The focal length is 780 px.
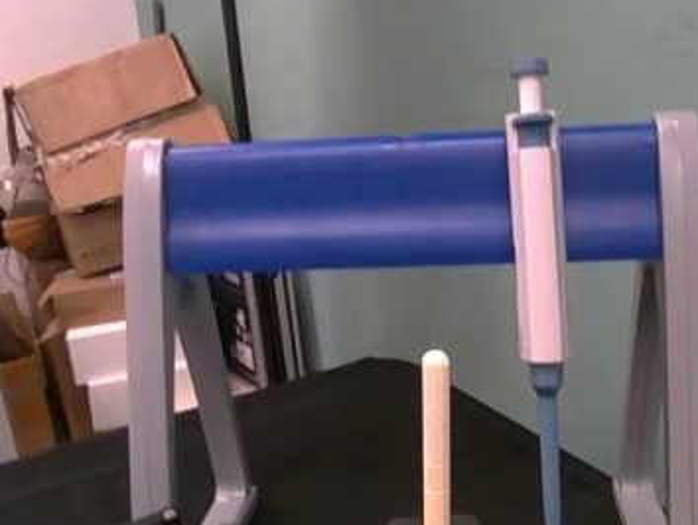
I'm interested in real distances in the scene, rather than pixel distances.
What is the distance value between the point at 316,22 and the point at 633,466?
3.558 ft

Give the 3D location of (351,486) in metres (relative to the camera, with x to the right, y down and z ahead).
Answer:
(0.003, 0.167, 0.581)

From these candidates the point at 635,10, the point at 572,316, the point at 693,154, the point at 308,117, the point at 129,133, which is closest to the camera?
the point at 693,154

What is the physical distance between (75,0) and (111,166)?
1027mm

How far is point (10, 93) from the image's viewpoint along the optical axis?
164.8 cm

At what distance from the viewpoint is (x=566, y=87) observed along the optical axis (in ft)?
2.917

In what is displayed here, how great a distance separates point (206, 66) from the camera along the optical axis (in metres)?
2.006

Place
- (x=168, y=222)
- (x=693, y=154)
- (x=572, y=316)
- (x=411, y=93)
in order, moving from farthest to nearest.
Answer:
(x=411, y=93) → (x=572, y=316) → (x=168, y=222) → (x=693, y=154)

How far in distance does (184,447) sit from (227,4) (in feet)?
1.995

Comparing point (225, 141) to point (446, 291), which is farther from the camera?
point (225, 141)

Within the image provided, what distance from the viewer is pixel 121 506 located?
577 millimetres

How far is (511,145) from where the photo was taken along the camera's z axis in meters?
0.370

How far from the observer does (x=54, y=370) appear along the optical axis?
2.054 meters

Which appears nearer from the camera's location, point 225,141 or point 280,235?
point 280,235

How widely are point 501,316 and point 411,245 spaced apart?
0.730 m

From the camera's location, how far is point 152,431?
0.412 metres

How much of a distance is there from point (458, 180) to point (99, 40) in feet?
7.613

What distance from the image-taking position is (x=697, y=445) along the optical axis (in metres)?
0.373

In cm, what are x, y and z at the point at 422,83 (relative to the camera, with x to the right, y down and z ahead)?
(11.0, -26.5, 114.7)

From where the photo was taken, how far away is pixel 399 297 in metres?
1.355

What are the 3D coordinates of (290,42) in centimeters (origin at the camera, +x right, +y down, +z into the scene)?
(-11.2, -42.6, 150.7)

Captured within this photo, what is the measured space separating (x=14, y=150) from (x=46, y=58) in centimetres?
72.1

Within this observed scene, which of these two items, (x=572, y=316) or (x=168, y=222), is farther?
(x=572, y=316)
